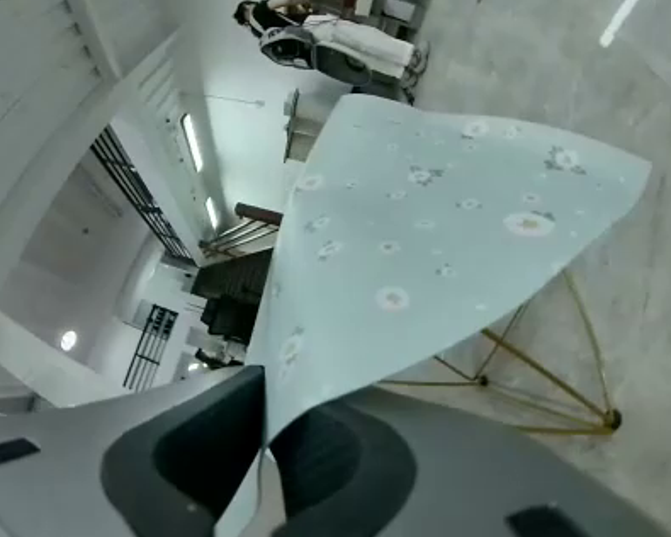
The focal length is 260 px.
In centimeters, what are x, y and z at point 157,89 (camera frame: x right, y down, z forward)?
(-221.9, -237.5, 234.4)

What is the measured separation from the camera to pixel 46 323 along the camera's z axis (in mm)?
3906

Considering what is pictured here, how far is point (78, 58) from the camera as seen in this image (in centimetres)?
107.2

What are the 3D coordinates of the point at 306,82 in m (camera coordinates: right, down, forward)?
(-0.255, -2.344, 2.785)

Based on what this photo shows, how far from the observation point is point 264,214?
354.8 cm

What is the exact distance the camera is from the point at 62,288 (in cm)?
432.7

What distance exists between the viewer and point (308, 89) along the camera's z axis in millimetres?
2876

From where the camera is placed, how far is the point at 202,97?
3017 millimetres

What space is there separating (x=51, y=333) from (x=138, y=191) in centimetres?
478.4

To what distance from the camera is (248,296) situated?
9.691 ft

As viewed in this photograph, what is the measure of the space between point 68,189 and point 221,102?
15.740 ft

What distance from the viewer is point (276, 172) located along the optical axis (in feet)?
14.763

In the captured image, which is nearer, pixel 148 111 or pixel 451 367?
pixel 451 367

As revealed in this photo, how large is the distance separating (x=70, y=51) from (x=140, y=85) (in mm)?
1126

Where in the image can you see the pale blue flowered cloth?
(428, 237)

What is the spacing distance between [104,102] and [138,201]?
3254mm

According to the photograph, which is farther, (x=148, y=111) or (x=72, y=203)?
(x=72, y=203)

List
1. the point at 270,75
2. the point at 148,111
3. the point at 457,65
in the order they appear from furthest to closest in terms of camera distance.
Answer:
the point at 270,75 → the point at 148,111 → the point at 457,65
